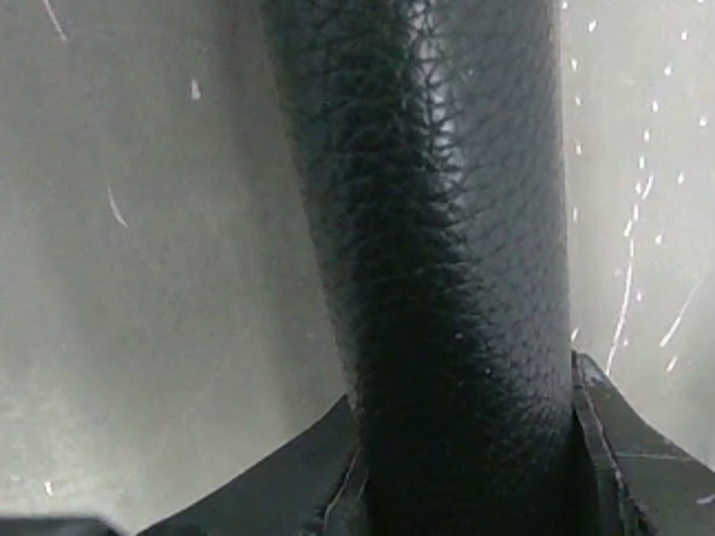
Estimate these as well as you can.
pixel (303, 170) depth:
3.6 inches
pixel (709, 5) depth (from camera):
7.7 inches
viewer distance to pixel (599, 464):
3.6 inches
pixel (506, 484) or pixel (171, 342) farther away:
pixel (171, 342)
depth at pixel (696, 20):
7.6 inches
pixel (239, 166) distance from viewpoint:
6.4 inches
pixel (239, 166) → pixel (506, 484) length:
3.4 inches
